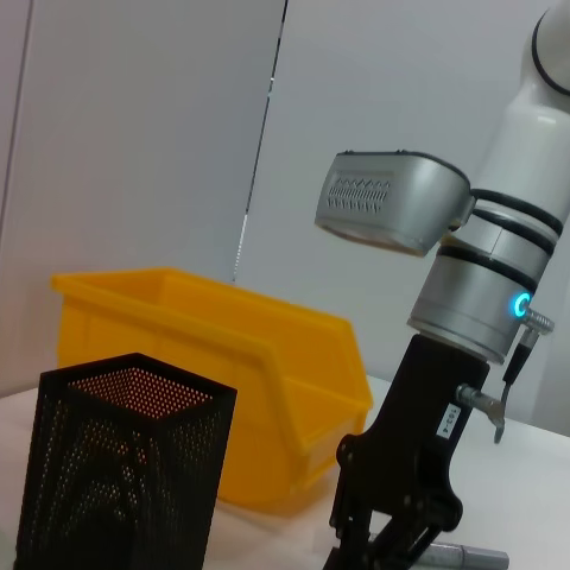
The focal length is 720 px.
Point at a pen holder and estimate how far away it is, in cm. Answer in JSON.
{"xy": [131, 432], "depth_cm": 32.8}
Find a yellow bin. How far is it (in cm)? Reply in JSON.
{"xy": [321, 397], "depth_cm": 56.8}
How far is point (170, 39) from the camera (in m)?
0.666
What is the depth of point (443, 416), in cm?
36.0
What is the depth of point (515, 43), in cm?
76.9
